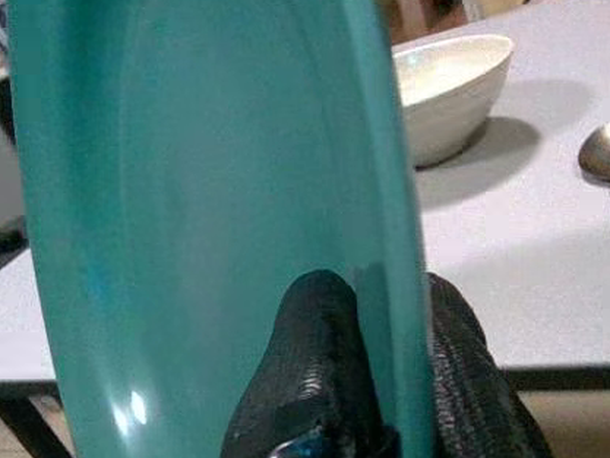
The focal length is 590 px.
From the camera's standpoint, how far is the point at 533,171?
379 millimetres

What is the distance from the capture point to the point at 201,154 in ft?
0.464

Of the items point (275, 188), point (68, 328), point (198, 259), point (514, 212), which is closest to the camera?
point (275, 188)

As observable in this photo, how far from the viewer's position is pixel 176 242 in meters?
0.167

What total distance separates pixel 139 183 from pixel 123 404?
76 millimetres

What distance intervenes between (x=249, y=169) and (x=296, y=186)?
0.018 metres

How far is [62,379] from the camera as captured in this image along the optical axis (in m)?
0.207

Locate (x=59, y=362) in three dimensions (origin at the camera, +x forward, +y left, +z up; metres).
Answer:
(0.209, 0.086, -0.047)

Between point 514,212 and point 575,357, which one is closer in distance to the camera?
point 575,357

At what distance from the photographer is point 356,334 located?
0.074 metres

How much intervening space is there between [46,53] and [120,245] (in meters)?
0.062

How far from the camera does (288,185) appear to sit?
109mm

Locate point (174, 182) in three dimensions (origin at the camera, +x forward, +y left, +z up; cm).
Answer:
(16.1, 3.5, 1.2)

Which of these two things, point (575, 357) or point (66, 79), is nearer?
point (66, 79)

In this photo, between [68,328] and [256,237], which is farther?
[68,328]

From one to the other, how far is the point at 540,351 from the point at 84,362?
18.6 centimetres

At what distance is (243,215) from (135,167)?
68 millimetres

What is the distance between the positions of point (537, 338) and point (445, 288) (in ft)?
0.684

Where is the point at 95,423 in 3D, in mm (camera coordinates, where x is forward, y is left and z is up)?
(200, 71, -66)

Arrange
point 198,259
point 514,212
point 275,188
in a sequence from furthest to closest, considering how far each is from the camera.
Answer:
point 514,212 → point 198,259 → point 275,188

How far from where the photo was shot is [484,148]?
0.431 meters

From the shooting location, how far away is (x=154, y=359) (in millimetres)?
191

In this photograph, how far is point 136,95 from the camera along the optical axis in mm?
169
